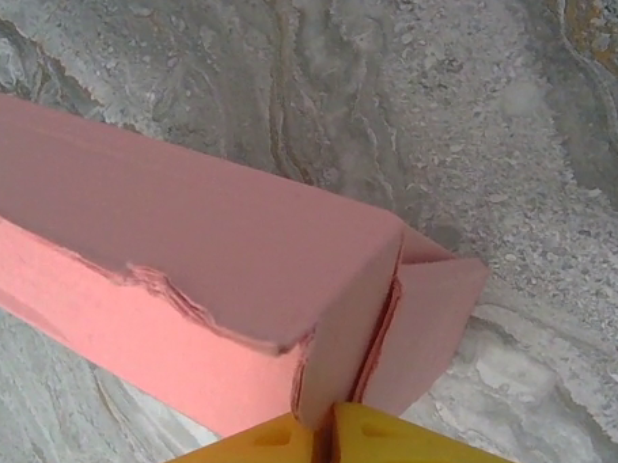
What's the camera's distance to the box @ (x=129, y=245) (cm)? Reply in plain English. In this image, the depth of the box @ (x=129, y=245) is roughly 8.6 centimeters.
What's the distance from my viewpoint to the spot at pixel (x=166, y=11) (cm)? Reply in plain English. In this image, the depth of the spot at pixel (x=166, y=11) is roughly 24.7 centimeters.
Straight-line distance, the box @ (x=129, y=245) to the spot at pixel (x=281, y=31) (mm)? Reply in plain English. A straight line from the box @ (x=129, y=245) to the spot at pixel (x=281, y=31) would be 159 millimeters long.
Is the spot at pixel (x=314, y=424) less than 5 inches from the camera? yes
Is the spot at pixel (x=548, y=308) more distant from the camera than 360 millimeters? no
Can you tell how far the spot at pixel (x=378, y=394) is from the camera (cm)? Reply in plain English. From the viewpoint of this photo, the spot at pixel (x=378, y=394) is 10.6 centimeters away.
